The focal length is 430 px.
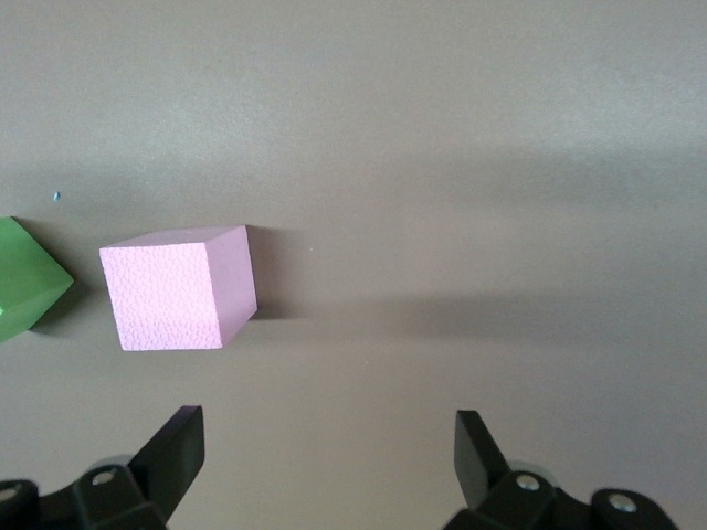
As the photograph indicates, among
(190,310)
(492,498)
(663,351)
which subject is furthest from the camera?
(663,351)

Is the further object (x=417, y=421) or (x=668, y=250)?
(x=417, y=421)

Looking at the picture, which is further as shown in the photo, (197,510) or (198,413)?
(197,510)

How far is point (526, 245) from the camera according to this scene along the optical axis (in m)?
0.269

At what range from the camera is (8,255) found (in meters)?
0.267

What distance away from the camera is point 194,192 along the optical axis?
0.905ft

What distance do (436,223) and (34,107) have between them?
0.265m

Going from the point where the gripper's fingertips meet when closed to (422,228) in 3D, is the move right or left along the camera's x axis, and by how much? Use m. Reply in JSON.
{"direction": "right", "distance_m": 0.052}

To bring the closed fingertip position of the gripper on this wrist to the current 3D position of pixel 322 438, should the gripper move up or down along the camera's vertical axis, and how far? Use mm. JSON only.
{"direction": "down", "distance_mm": 64}

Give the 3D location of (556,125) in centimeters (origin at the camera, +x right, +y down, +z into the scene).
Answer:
(11.7, -8.5, 25.0)

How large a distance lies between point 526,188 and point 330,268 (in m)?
0.132

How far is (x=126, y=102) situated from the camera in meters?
0.264

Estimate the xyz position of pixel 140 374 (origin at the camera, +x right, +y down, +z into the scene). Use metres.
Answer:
(-0.160, 0.078, 0.315)

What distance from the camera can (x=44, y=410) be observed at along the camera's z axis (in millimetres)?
330

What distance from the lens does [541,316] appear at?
0.280 metres

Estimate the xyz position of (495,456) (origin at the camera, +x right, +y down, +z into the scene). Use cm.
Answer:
(3.9, 5.2, 11.9)

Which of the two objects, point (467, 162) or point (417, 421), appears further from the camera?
point (417, 421)

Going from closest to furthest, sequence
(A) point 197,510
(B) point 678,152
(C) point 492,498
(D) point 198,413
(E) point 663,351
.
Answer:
(C) point 492,498 → (D) point 198,413 → (B) point 678,152 → (E) point 663,351 → (A) point 197,510

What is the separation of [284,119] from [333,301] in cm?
12.0

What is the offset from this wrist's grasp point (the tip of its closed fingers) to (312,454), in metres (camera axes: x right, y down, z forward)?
(-0.024, 0.077, 0.157)

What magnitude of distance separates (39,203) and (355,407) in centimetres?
25.8

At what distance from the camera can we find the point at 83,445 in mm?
336

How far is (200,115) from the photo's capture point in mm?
263

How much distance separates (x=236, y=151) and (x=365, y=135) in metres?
0.081

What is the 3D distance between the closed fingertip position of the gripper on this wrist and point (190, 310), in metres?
0.109

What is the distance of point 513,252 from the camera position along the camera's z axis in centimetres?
27.1

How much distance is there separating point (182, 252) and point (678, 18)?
294 millimetres
